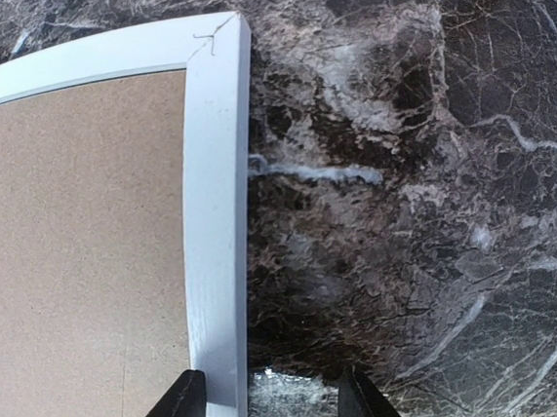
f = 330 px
Quick one: depth of the spot at pixel column 511, row 393? Give it in cm. Round it. Number only.
=> 10
Guess how far the spot at pixel column 520, row 9 is from the lens. Give it in cm. Round it. Number only.
=> 8
Compute the depth of the spot at pixel column 521, row 286 in camera coordinates. Give it in cm. Round it. Number only.
=> 9
What's the camera's distance to the spot at pixel column 510, row 158? Give it in cm. Round it. Number only.
=> 9
Let me know the depth of the spot at pixel column 48, row 394. Give it in cm. Round it. Number only.
=> 12
How far is the spot at pixel column 38, row 227 from where the picture was taken? Give it in cm. Round it. Number only.
=> 11
What distance separates the spot at pixel column 38, row 227 from the spot at pixel column 511, row 393? Give it in cm. Round it. Number only.
=> 20
